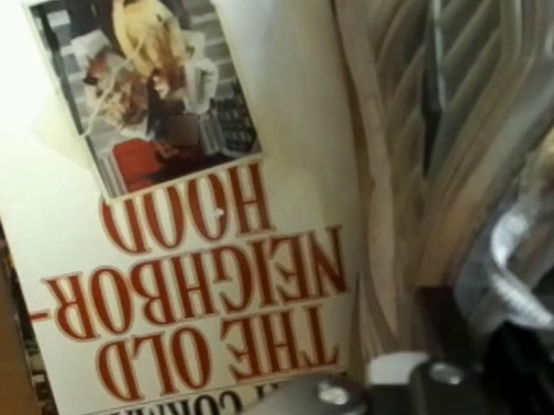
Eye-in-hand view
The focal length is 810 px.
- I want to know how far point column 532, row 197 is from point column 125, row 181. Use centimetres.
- Approximately 13.2 cm.
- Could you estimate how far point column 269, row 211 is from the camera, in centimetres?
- Close to 24.4 cm.
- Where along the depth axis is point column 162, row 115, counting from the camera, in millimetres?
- Roughly 234 mm from the viewpoint.
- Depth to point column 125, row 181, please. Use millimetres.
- About 237 mm from the camera.
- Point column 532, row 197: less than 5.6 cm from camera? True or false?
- false
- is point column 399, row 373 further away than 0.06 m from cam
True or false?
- true
